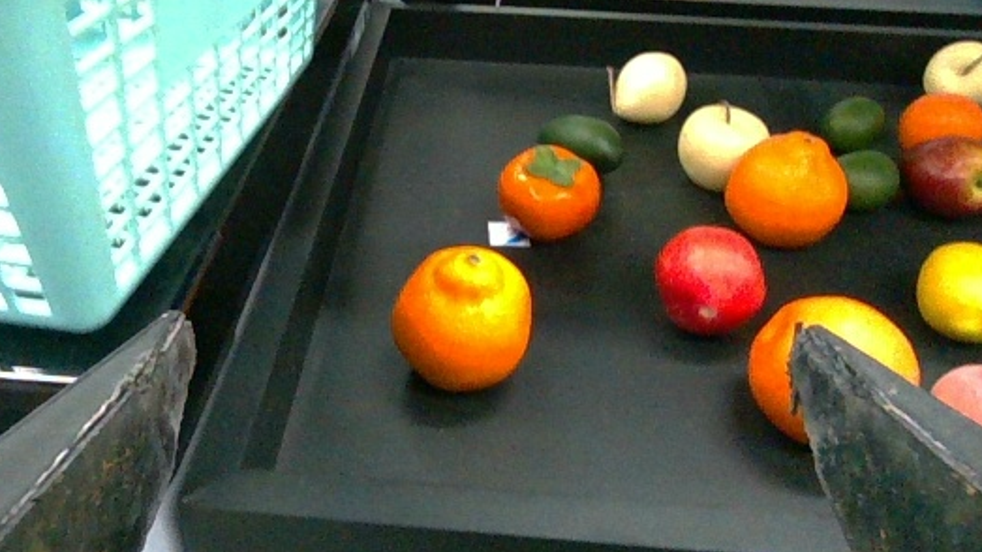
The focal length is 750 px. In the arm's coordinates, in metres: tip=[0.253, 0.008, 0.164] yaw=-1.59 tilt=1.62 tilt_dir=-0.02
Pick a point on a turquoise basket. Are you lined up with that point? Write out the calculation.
Turquoise basket: pixel (51, 30)
Spot straight below the gripper: below the picture
Offset right in the picture ~ -0.126 m
Offset up in the picture ~ 0.155 m
Picture right, in the arm's axes = (cos(yaw), sin(yaw)) = (cos(-1.59), sin(-1.59)) = (-0.019, -1.000)
Picture up, in the arm's axes = (-sin(yaw), cos(yaw)) = (1.000, -0.019)
Move = offset right * picture right + offset up * picture up = -0.126 * (-0.019, -1.000) + 0.155 * (1.000, -0.019) = (0.157, 0.123) m
Goal = tip + move = (0.253, 0.008) + (0.157, 0.123) = (0.410, 0.131) m
Distance to move = sqrt(0.157**2 + 0.123**2) = 0.199 m
Lined up (within 0.02 m)? 0.199 >= 0.02, so no
